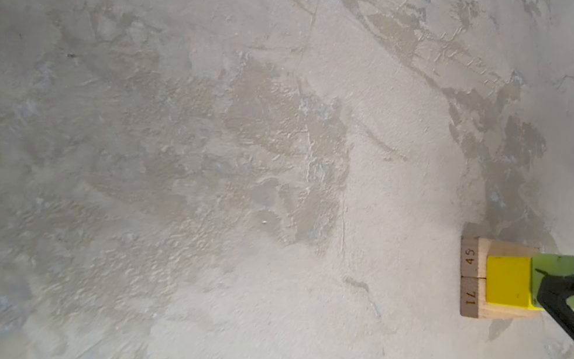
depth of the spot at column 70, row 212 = 16.2 centimeters
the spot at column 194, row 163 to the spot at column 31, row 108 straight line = 6.0 centimeters
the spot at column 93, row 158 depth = 16.8 centimeters
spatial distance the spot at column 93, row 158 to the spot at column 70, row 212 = 2.1 centimeters
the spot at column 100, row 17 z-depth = 17.7 centimeters
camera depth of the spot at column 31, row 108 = 16.2 centimeters
